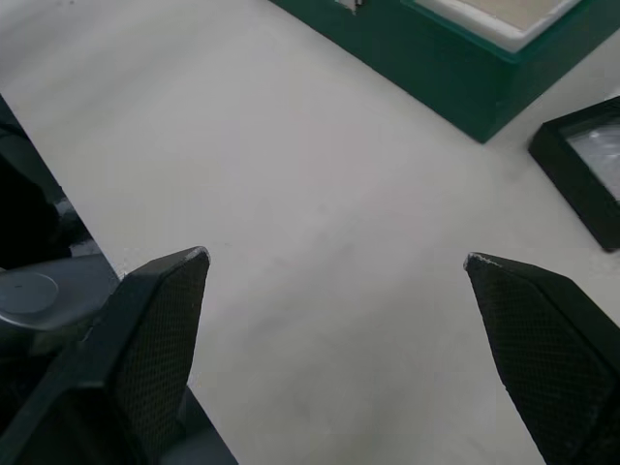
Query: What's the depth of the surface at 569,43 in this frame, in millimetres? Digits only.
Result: 182
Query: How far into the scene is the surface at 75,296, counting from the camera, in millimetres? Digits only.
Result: 374
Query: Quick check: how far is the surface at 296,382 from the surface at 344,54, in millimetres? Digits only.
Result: 206
